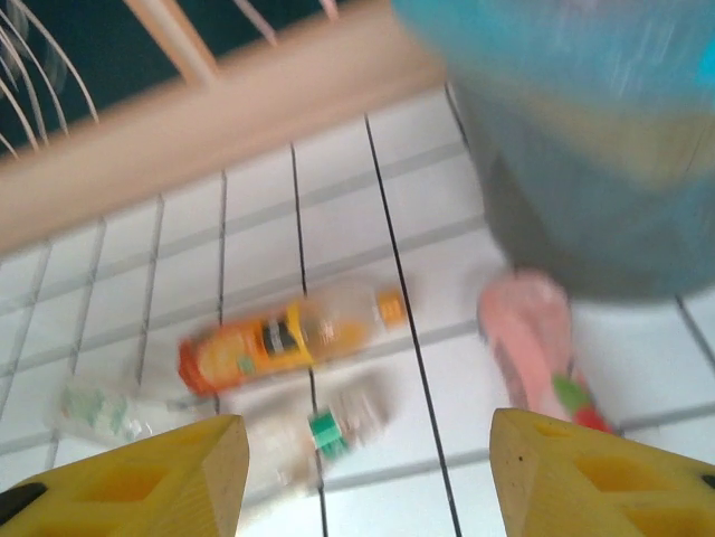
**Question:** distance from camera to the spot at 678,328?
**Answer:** 31.9 cm.

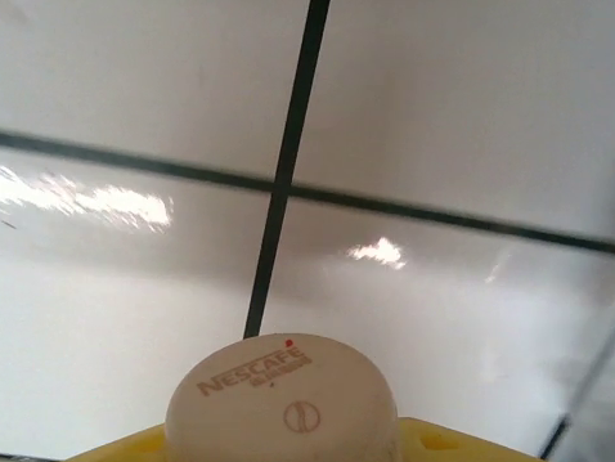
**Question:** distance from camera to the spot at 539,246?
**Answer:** 13.0 cm.

